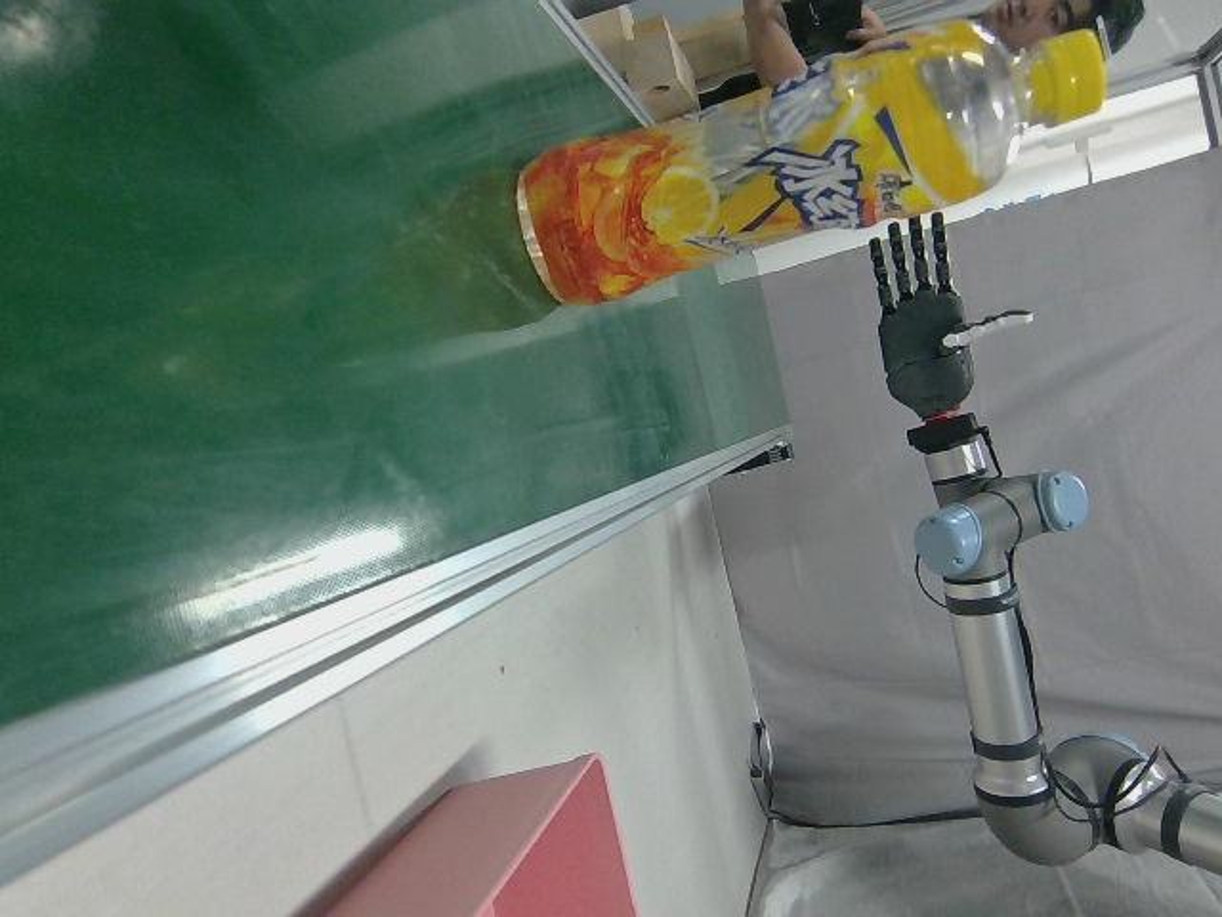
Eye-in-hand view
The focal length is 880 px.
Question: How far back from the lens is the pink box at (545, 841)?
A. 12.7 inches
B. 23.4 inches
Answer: B.

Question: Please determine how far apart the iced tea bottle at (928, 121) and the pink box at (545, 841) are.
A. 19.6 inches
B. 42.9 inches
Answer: A.

